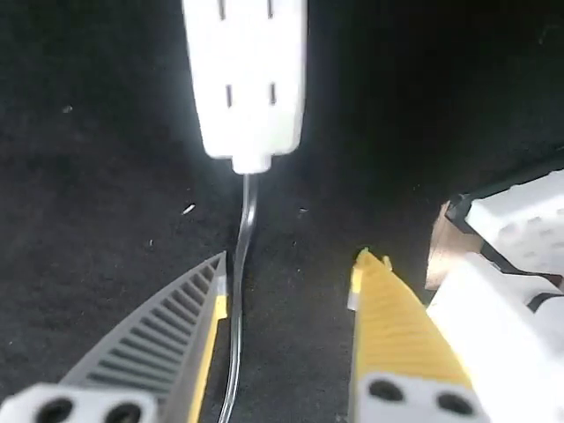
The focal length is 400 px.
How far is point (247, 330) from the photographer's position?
7.32 inches

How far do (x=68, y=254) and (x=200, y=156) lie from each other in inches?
2.74

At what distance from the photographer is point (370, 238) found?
16.8 centimetres

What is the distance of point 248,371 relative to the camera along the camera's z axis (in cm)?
19.7

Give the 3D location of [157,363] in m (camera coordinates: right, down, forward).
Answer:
(-0.023, 0.032, 0.082)

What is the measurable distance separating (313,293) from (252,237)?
39 millimetres

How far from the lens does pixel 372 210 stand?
0.16m

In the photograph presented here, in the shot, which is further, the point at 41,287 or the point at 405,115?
the point at 41,287

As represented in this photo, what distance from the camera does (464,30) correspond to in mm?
135

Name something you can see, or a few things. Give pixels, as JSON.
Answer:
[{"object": "outlet socket", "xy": [245, 79]}]

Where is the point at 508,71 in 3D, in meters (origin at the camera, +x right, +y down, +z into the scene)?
(0.084, -0.047, 0.142)

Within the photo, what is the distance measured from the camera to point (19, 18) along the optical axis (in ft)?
0.42

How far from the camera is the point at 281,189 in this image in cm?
15.6

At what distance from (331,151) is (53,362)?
0.16m

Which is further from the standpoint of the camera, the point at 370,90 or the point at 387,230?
the point at 387,230

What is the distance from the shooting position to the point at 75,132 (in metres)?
0.14

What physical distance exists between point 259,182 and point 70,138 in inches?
2.75

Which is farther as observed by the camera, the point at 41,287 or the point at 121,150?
the point at 41,287
